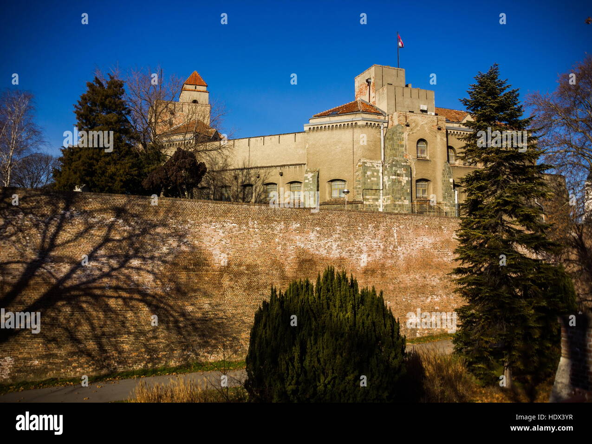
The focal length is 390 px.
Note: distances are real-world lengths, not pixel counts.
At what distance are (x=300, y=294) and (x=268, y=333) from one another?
4.47 ft

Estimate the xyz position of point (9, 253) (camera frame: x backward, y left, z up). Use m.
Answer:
(-12.48, 9.23, -1.01)

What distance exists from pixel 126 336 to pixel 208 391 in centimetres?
447

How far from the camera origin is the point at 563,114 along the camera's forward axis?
69.5ft

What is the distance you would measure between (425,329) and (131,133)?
20.9 m

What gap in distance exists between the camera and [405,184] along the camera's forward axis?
28.1 m

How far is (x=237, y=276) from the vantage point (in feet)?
52.1

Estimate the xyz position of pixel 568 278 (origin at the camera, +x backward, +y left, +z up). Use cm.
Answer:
(-1752, -1227, -254)

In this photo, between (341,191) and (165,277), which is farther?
(341,191)

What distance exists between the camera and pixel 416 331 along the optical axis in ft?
64.2

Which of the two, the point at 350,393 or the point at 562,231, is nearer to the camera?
the point at 350,393

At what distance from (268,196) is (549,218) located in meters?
19.3

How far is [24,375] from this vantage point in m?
12.0

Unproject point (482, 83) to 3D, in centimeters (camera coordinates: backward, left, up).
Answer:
(-1484, -711, 528)

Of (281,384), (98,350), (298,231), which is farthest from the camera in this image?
(298,231)

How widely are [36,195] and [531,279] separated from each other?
1726cm

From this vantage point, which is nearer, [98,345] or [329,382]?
[329,382]

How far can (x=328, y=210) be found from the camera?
59.3ft

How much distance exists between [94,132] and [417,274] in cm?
2010

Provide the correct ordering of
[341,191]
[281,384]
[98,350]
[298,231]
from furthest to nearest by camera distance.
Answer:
[341,191]
[298,231]
[98,350]
[281,384]

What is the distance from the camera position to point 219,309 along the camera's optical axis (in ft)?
50.4

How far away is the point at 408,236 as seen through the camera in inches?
779

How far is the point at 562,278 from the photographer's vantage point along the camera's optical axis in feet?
56.0
